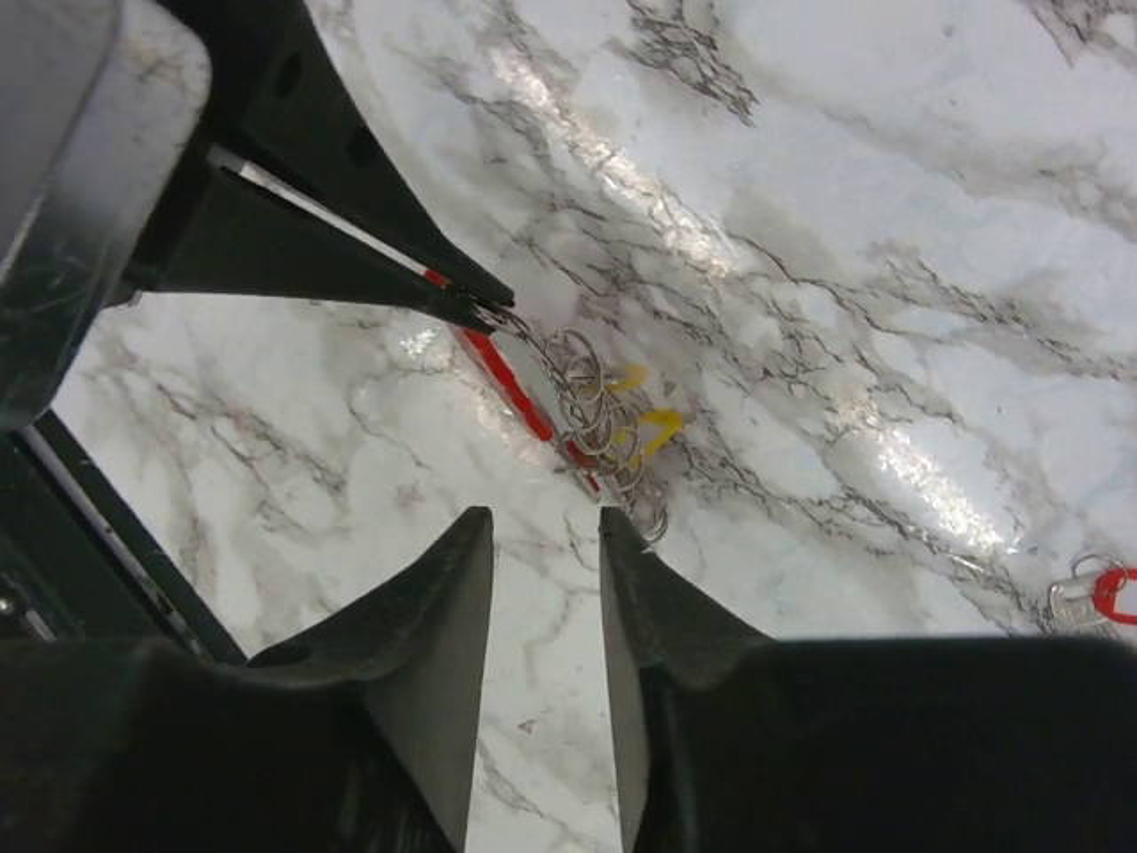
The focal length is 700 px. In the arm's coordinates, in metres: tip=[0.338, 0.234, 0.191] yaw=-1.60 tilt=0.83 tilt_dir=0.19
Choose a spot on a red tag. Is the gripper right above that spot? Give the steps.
Red tag: pixel (1111, 581)
Where the gripper would land: (651, 447)
Error right in the picture ≈ 0.187 m
Error up in the picture ≈ -0.054 m
Picture right, in the arm's axes = (cos(yaw), sin(yaw)) = (cos(-1.60), sin(-1.60)) = (-0.029, -1.000)
Picture up, in the arm's axes = (-sin(yaw), cos(yaw)) = (1.000, -0.029)
Move = error right * picture right + error up * picture up = 0.187 * (-0.029, -1.000) + (-0.054) * (1.000, -0.029) = (-0.059, -0.185) m
New position = tip + move = (0.338, 0.234) + (-0.059, -0.185) = (0.279, 0.049) m
Distance to move = sqrt((-0.059)^2 + (-0.185)^2) = 0.194 m
Lined up (within 0.02 m)? 0.194 >= 0.02, so no
